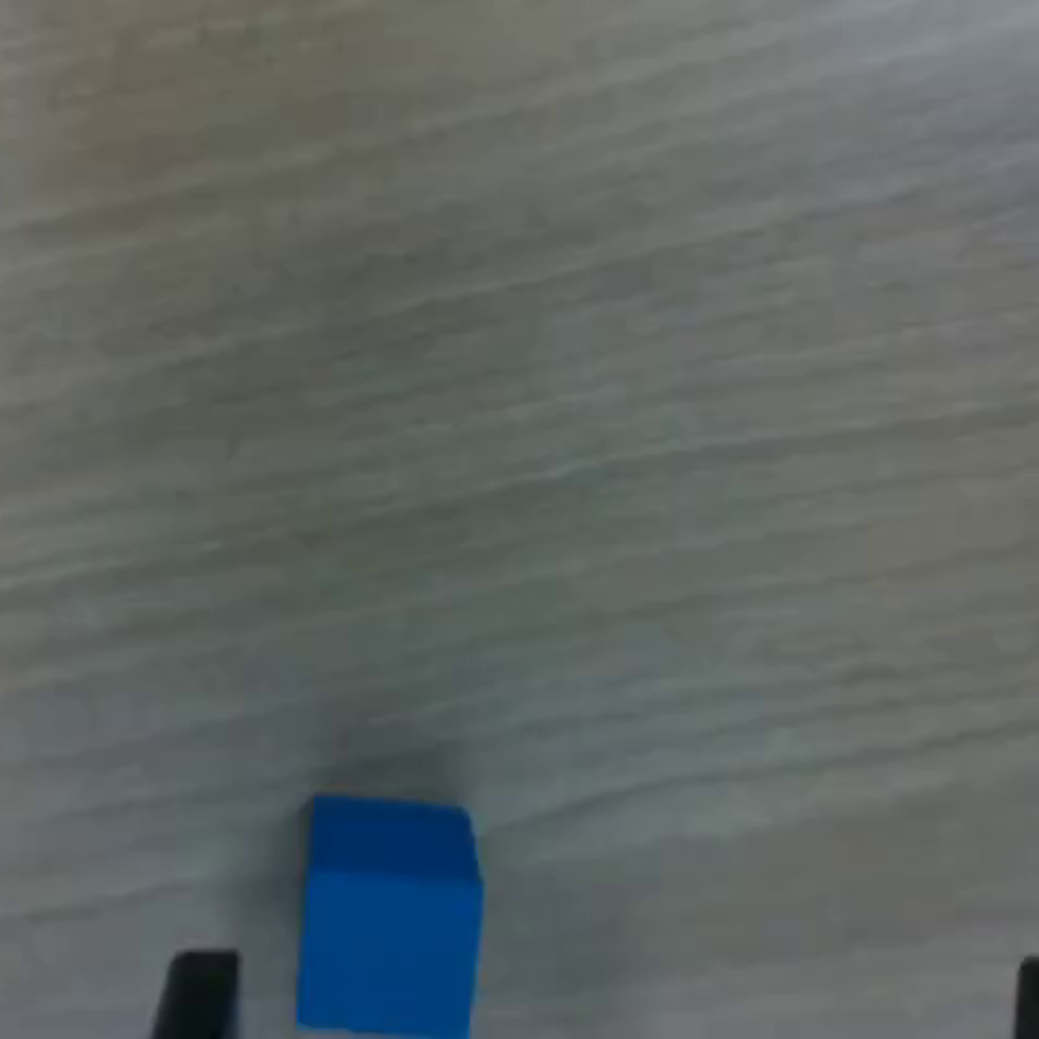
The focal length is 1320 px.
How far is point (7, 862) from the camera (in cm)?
21.8
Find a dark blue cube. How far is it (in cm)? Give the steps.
Pixel: (395, 882)
Edge pixels: (303, 910), (482, 925)
Size in pixels = sqrt((482 - 303)**2 + (925 - 910)**2) = 180 px
Physical size ~ 2.6 cm
Depth = focal length * physical size / size in pixels = 1320 * 2.6 / 180 = 19.1 cm
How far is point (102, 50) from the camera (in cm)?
18.8
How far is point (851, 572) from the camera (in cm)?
20.6
